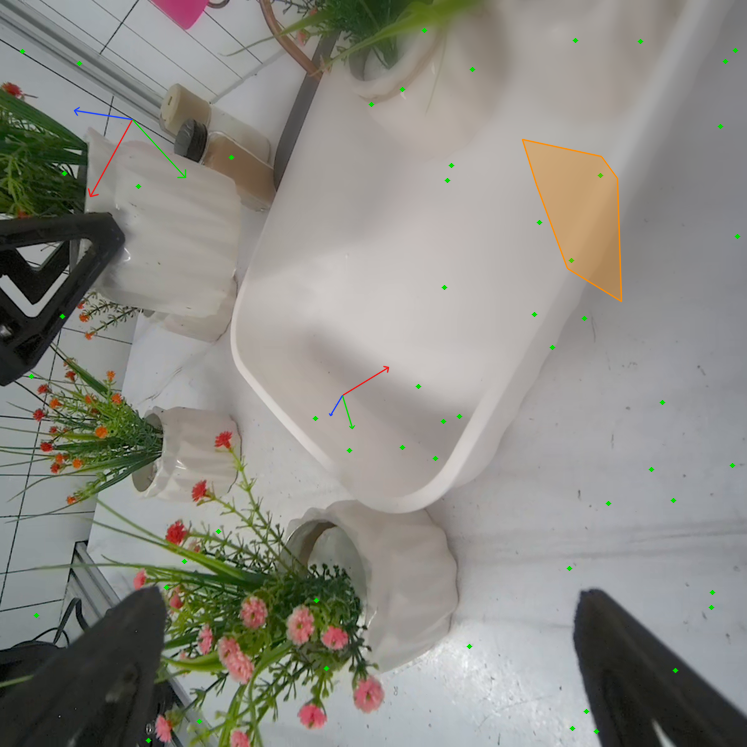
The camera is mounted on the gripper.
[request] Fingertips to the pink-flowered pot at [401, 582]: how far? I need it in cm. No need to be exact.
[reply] 14
